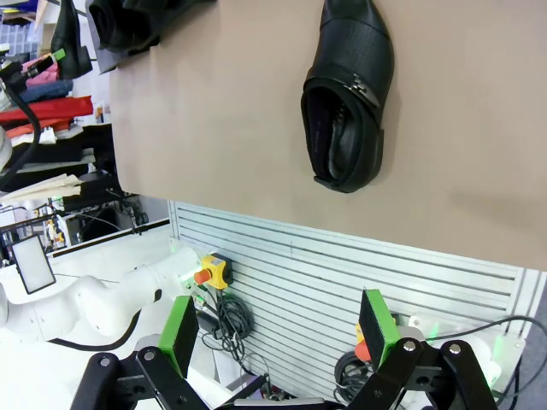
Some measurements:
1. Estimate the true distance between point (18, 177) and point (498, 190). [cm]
217.4 cm
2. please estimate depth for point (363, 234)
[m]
0.424 m
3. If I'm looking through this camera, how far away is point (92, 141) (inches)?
71.5 in
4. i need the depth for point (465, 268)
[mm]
453 mm
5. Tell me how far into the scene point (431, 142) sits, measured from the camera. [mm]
332 mm
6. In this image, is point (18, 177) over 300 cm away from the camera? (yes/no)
no
